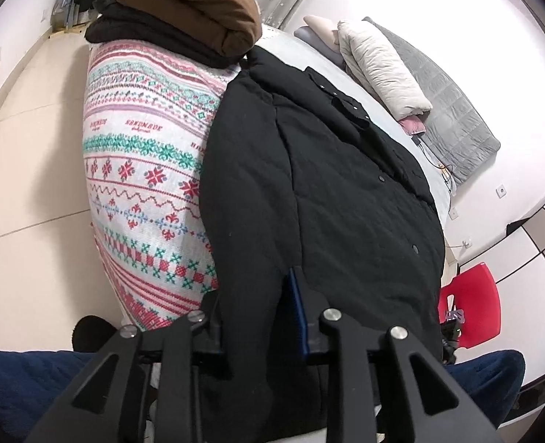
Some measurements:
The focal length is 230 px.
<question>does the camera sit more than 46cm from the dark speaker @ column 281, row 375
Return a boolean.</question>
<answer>no dark speaker in view</answer>
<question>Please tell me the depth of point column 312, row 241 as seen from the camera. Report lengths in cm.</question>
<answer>about 16.4cm</answer>
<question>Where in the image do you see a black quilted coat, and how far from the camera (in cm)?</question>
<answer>column 328, row 191, 21.7cm</answer>
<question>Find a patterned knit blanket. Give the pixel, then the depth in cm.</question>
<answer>column 141, row 158, 13.9cm</answer>
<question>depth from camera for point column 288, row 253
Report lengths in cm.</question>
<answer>about 14.3cm</answer>
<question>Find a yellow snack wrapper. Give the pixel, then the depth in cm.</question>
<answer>no yellow snack wrapper visible</answer>
